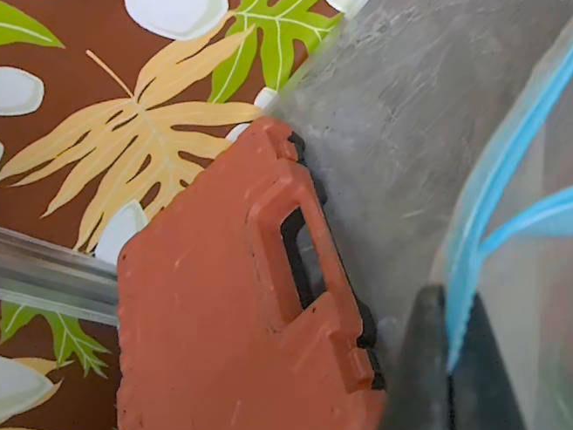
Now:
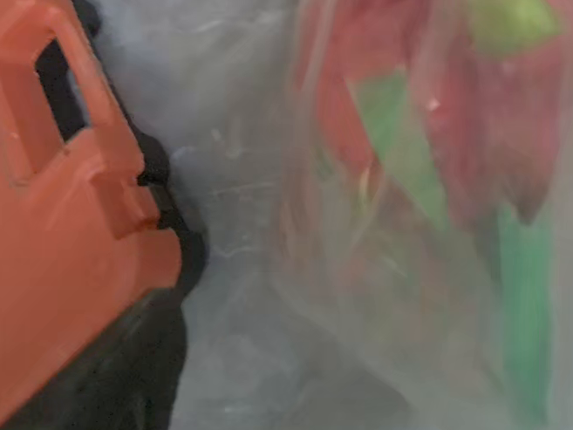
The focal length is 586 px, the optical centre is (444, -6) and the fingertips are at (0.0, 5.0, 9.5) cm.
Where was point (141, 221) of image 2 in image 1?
[363, 379]
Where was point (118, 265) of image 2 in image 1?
[348, 416]
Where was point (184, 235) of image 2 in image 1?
[387, 393]
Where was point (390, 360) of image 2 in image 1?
out of view
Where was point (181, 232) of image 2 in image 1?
[386, 391]
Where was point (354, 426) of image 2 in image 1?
out of view
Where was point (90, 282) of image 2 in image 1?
[327, 426]
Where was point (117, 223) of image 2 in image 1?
[347, 378]
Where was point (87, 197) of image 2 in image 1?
[326, 351]
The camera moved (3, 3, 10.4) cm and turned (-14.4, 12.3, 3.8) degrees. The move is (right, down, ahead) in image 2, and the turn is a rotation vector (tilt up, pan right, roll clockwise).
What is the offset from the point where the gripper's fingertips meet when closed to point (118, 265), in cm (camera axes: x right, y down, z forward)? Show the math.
In image 1: (348, 416)
Lens distortion: small
Corrected for the turn = (348, 416) rotated by (14.4, -12.3, -3.8) degrees = (256, 246)
Shift in x = 256 - 118 = 138 px
Pixels from centre = 256 - 444 = -188 px
Depth = (focal length · move right - pixels from centre · move ahead) / shift = (586 · 3 - (-188) · 10.4) / 138 = (1758 - (-1955.2)) / 138 = 3713.2 / 138 = 26.9 cm
Right of the camera ≈ -15.0 cm
Down from the camera ≈ 11.7 cm
Offset = (right, down, depth) - fingertips = (-15.0, 11.7, 26.9) - (0.0, 5.0, 9.5) = (-15.0, 6.7, 17.4) cm
Between the fingers? no
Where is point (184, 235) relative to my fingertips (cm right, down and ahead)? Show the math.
In image 1: (387, 393)
Lens distortion: small
Corrected for the turn = (387, 393) rotated by (14.4, -12.3, -3.8) degrees = (291, 222)
Shift in x = 291 - 184 = 107 px
Pixels from centre = 291 - 444 = -153 px
Depth = (focal length · move right - pixels from centre · move ahead) / shift = (586 · 3 - (-153) · 10.4) / 107 = (1758 - (-1591.2)) / 107 = 3349.2 / 107 = 31.3 cm
Right of the camera ≈ -13.9 cm
Down from the camera ≈ 12.0 cm
Offset = (right, down, depth) - fingertips = (-13.9, 12.0, 31.3) - (0.0, 5.0, 9.5) = (-13.9, 7.0, 21.8) cm
Between the fingers? no
